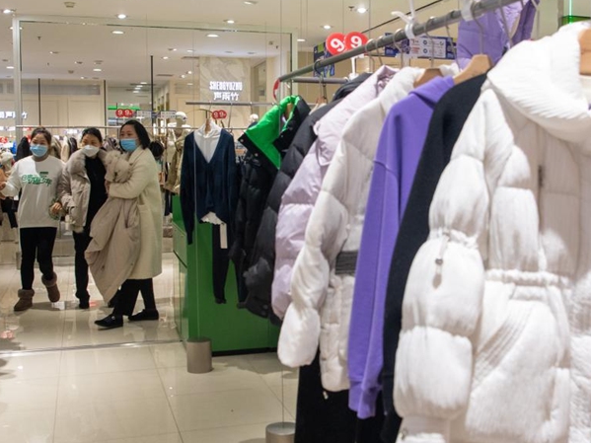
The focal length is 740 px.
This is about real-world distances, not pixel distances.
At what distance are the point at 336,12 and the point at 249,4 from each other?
630 mm

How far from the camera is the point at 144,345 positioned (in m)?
5.23

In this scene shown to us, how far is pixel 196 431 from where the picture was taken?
364 centimetres

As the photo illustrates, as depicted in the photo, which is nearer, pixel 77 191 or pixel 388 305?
pixel 388 305

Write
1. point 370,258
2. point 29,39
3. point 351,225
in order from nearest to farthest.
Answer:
point 370,258, point 351,225, point 29,39

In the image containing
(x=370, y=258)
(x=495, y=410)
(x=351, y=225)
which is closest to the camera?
(x=495, y=410)

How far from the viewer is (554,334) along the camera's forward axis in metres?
1.34

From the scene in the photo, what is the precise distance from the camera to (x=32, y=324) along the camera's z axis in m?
5.17

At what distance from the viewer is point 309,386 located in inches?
91.0

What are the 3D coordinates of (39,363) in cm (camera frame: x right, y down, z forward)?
(-168, 94, 486)

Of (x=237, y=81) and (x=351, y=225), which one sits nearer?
(x=351, y=225)

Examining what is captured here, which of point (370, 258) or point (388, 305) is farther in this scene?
point (370, 258)

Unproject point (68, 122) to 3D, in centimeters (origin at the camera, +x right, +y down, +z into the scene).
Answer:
(-146, -63, 474)

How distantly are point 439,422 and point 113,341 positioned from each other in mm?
4244

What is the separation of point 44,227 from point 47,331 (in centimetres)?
77

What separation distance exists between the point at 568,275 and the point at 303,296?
784 millimetres

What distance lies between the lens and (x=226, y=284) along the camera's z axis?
487 cm

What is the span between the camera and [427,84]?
1691mm

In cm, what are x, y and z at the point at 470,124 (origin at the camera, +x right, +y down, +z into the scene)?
(33, -18, 139)

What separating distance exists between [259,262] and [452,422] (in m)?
1.51

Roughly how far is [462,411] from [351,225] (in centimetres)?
80

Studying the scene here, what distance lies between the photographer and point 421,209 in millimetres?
1446

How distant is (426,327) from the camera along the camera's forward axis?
1307 mm
